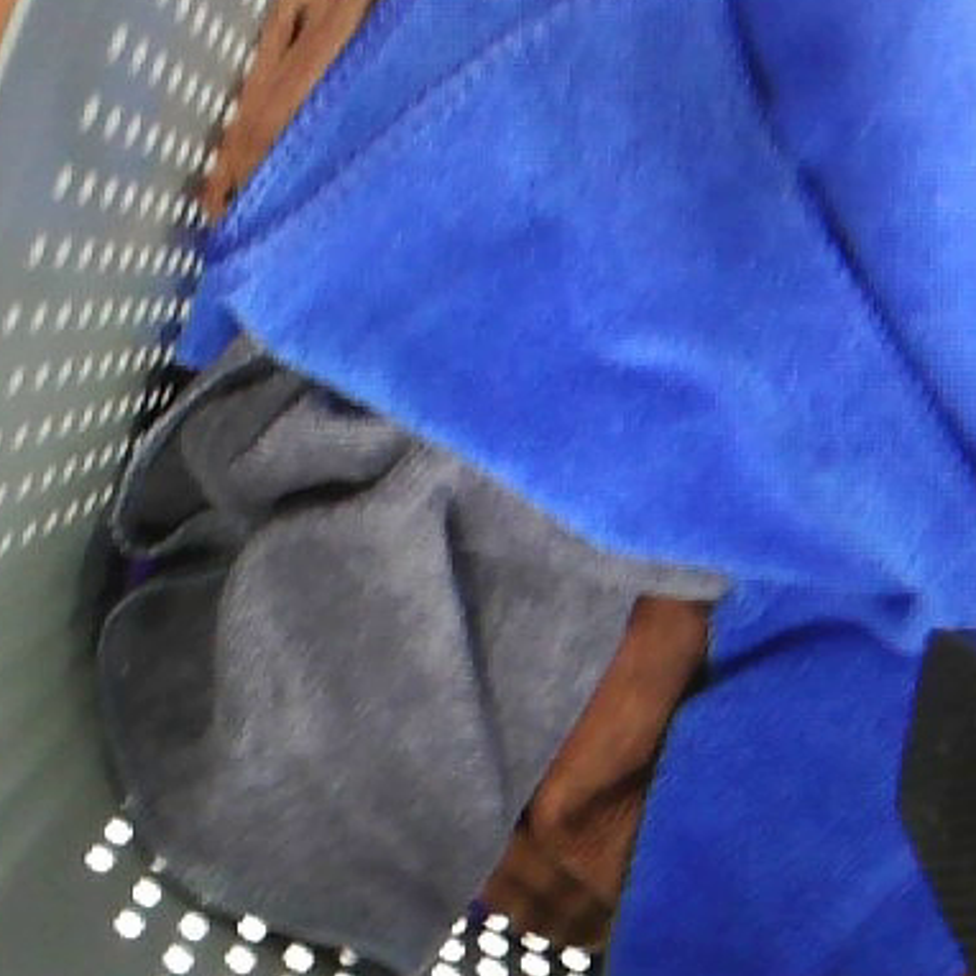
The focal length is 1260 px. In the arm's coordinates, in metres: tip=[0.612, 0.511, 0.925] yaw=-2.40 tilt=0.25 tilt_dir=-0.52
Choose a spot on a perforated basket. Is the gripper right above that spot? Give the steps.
Perforated basket: at (67, 351)
Going straight down, the gripper lands at: (439, 498)
Offset right in the image ≈ -0.061 m
Offset up in the image ≈ 0.028 m
Image right, in the arm's axes = (cos(yaw), sin(yaw)) = (cos(-2.40), sin(-2.40)) = (-0.737, -0.675)
Image up, in the arm's axes = (-sin(yaw), cos(yaw)) = (0.675, -0.737)
Move = offset right * image right + offset up * image up = -0.061 * (-0.737, -0.675) + 0.028 * (0.675, -0.737) = (0.064, 0.021) m
New position = tip + move = (0.612, 0.511) + (0.064, 0.021) = (0.676, 0.532) m
Distance to move = sqrt(0.064^2 + 0.021^2) = 0.067 m
Lined up (within 0.02 m)? 0.067 >= 0.02, so no
